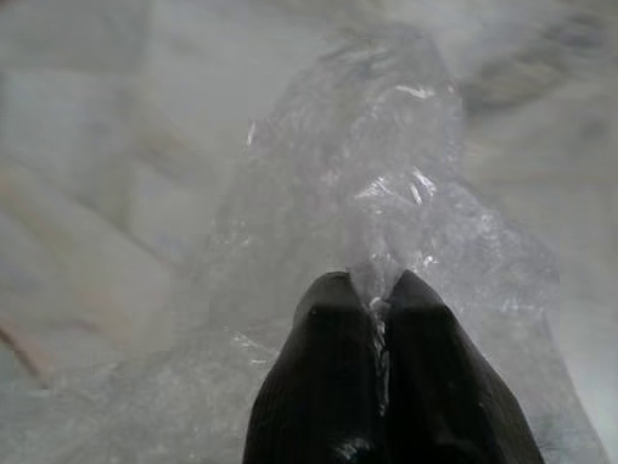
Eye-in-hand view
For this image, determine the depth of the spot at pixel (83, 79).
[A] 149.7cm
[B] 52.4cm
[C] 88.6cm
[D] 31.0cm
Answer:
C
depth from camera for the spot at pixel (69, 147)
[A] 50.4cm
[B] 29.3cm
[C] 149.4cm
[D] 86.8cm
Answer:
D
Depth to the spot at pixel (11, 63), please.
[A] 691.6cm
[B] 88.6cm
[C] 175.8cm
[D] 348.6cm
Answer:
B
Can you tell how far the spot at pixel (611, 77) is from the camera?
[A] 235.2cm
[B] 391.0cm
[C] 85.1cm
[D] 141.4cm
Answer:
C
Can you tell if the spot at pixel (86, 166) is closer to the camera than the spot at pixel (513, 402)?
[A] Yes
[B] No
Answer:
B
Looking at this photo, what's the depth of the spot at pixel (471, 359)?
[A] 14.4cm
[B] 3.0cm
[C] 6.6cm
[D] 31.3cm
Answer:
C
